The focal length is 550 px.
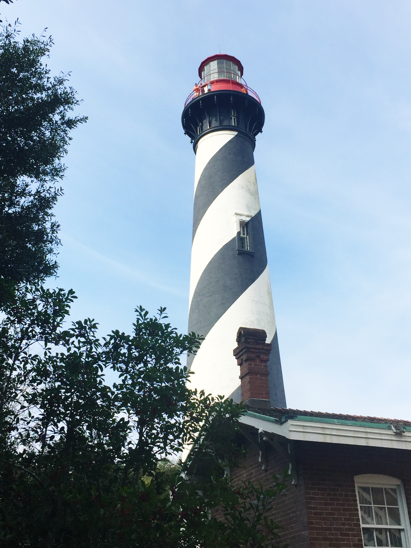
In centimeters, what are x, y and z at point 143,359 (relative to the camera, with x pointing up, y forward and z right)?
(-114, 736, -83)

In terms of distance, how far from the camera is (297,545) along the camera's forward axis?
8.70 meters

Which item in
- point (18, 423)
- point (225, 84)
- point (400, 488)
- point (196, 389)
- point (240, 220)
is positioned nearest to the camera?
point (18, 423)

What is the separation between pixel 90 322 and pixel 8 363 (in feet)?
3.76

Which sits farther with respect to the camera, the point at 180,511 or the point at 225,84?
the point at 225,84

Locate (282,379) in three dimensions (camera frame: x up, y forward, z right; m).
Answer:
(-3.50, 18.22, 2.55)

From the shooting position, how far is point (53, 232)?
12.2m

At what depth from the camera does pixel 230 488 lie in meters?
6.61

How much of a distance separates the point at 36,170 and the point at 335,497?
904cm

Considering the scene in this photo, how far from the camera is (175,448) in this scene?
21.8 ft

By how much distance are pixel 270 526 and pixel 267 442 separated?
3456 mm

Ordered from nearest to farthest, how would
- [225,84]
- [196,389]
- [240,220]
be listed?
1. [196,389]
2. [240,220]
3. [225,84]

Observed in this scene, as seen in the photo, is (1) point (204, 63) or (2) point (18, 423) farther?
(1) point (204, 63)

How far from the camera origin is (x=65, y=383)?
664cm

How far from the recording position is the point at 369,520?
9070mm

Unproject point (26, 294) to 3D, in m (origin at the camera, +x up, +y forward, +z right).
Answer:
(-0.28, 7.59, -2.47)

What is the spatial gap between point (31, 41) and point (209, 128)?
11.3 metres

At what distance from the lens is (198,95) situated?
80.1 feet

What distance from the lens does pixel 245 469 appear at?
10.8 meters

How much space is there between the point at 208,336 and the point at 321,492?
383 inches

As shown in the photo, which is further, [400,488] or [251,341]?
[251,341]

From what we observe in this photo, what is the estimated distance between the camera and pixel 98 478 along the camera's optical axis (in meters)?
6.07

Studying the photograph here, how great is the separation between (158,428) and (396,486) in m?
5.13
